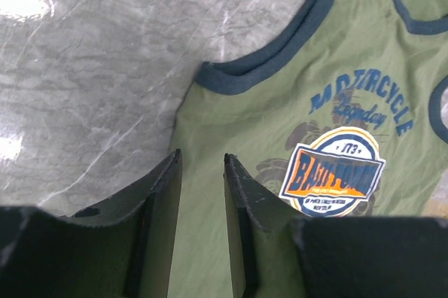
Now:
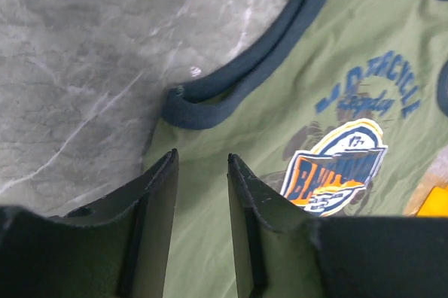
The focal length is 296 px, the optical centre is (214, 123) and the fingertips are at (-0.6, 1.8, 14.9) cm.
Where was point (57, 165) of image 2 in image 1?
[84, 183]
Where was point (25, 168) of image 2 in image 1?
[62, 183]
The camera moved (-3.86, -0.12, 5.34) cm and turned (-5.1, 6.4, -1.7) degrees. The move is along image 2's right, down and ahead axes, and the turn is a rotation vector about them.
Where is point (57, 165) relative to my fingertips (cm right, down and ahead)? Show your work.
Same point in image 1: (84, 183)
Lens distortion: small
Corrected for the turn = (84, 183) rotated by (5.1, -6.4, 1.7) degrees = (43, 154)
Parallax in x = 43 - 57 = -14 px
Pixels from centre = 43 - 214 = -171 px
Depth = (focal length · move right - pixels from centre · move ahead) / parallax = (296 · (-3.86) - (-171) · 5.34) / (-14) = (-1142.56 - (-913.14)) / (-14) = -229.42 / (-14) = 16.4 cm
Right of the camera = (x - centre x) · depth / focal length = (57 - 214) · 16.4 / 296 = -8.7 cm
Down from the camera = (y - centre y) · depth / focal length = (165 - 123) · 16.4 / 296 = 2.3 cm
From the fingertips = (right, down, depth) - fingertips = (-8.7, 2.3, 16.4) - (-0.6, 1.8, 14.9) = (-8.1, 0.5, 1.5) cm
Between the fingers? no
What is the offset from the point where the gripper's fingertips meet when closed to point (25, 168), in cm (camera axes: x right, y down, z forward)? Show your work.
Same point in image 1: (62, 183)
Lens distortion: small
Corrected for the turn = (62, 183) rotated by (5.1, -6.4, 1.7) degrees = (19, 154)
Parallax in y = 154 - 168 = -14 px
Pixels from centre = 154 - 123 = 31 px
Depth = (focal length · move down - pixels from centre · move ahead) / parallax = (296 · (-0.12) - 31 · 5.34) / (-14) = (-35.52 - 165.54) / (-14) = -201.06 / (-14) = 14.4 cm
Right of the camera = (x - centre x) · depth / focal length = (25 - 214) · 14.4 / 296 = -9.2 cm
Down from the camera = (y - centre y) · depth / focal length = (168 - 123) · 14.4 / 296 = 2.2 cm
From the fingertips = (right, down, depth) - fingertips = (-9.2, 2.2, 14.4) - (-0.6, 1.8, 14.9) = (-8.6, 0.4, -0.5) cm
Between the fingers? no
